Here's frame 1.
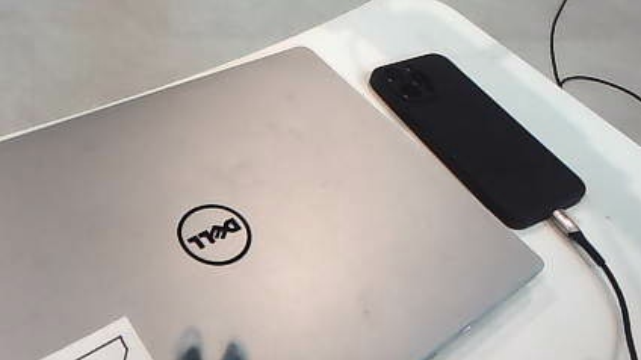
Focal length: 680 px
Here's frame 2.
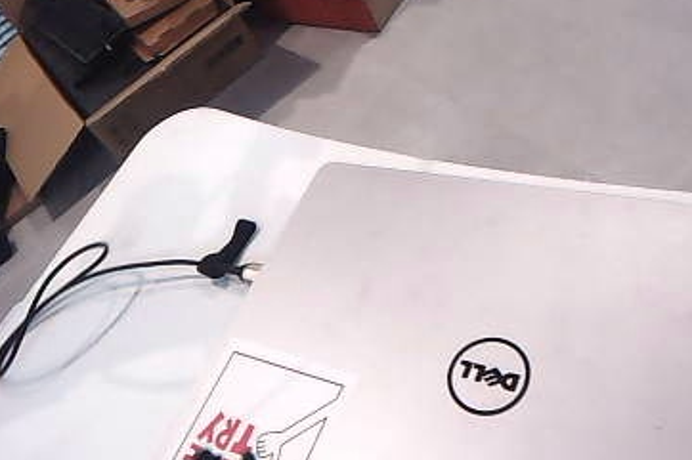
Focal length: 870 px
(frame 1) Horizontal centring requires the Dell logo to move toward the right.
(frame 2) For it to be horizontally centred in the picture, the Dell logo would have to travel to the left.
